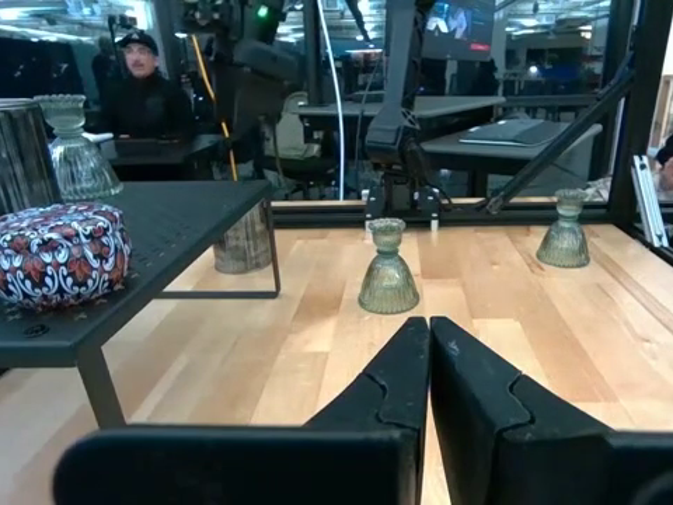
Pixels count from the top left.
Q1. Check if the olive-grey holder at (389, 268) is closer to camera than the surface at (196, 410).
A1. Nope

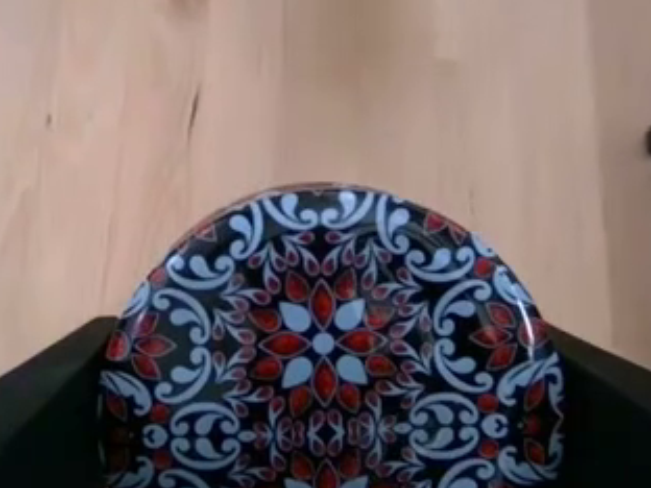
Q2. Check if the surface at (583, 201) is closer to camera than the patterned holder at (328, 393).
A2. Nope

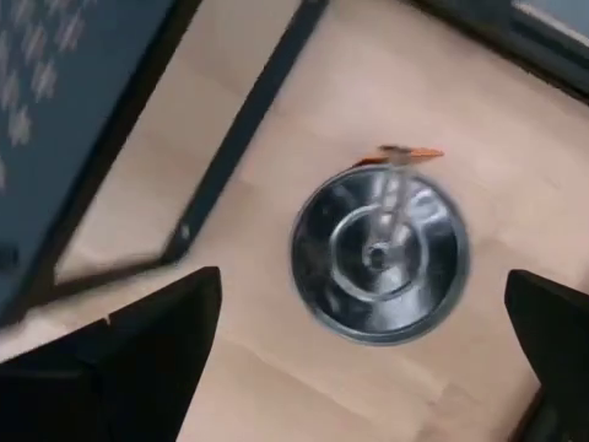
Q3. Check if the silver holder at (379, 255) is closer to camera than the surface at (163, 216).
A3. Yep

